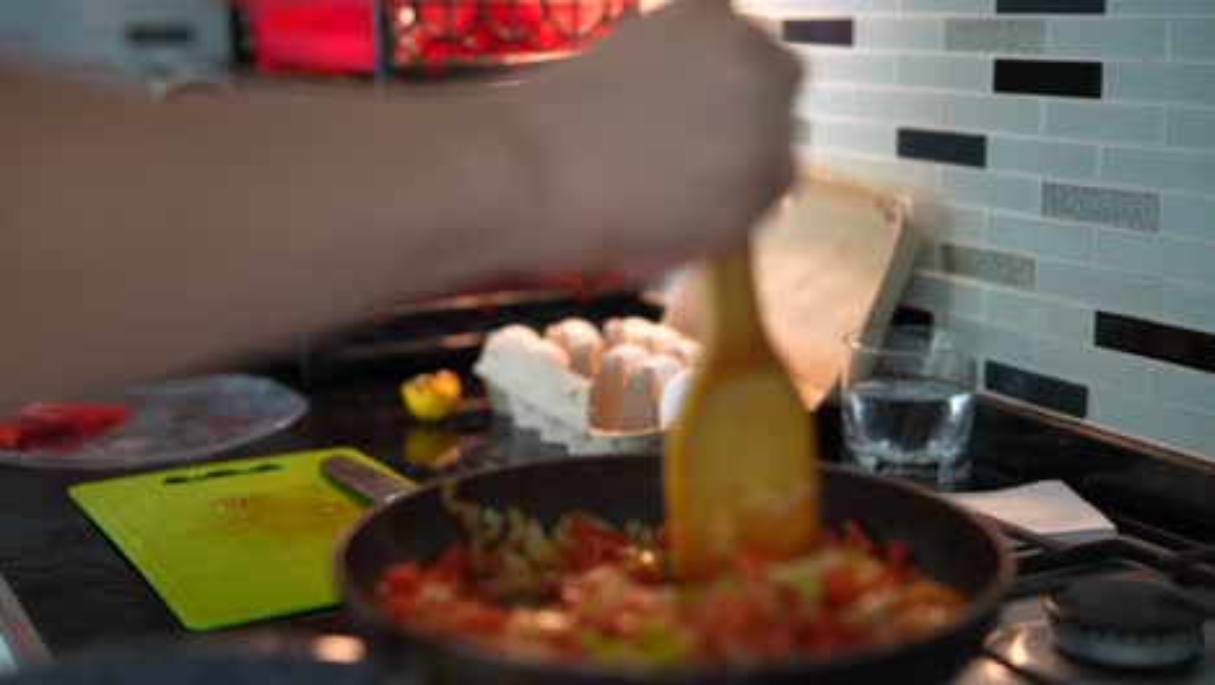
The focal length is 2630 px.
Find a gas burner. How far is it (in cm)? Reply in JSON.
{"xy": [1125, 624], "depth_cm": 119.6}
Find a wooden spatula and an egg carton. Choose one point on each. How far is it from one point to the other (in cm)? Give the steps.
Wooden spatula: pixel (738, 439), depth ≈ 107.6 cm
Egg carton: pixel (590, 382), depth ≈ 159.4 cm
Gap across the image ≈ 6.6 cm
Depth gap = 159.4 - 107.6 = 51.8 cm
Total distance = sqrt(gap across the image^2 + depth gap^2) = sqrt(6.6^2 + 51.8^2) = 52.2 cm
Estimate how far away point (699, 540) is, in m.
1.07
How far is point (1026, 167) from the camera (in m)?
1.52
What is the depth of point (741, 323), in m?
1.08
